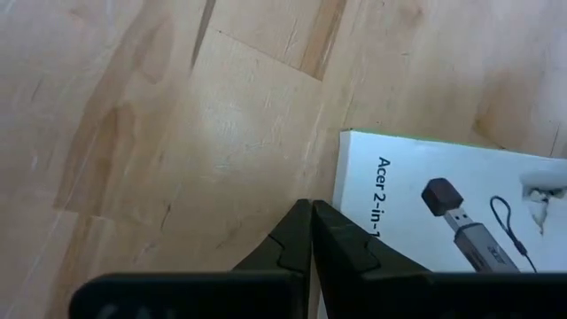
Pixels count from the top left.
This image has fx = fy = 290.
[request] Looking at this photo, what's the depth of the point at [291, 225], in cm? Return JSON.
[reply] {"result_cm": 8.1}
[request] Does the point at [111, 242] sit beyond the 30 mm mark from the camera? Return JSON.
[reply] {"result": true}
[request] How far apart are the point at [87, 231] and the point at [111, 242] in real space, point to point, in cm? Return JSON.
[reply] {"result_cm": 0.7}
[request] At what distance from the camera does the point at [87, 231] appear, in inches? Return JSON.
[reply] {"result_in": 3.1}
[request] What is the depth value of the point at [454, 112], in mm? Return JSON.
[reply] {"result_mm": 138}
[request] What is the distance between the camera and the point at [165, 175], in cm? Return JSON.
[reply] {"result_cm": 8.5}
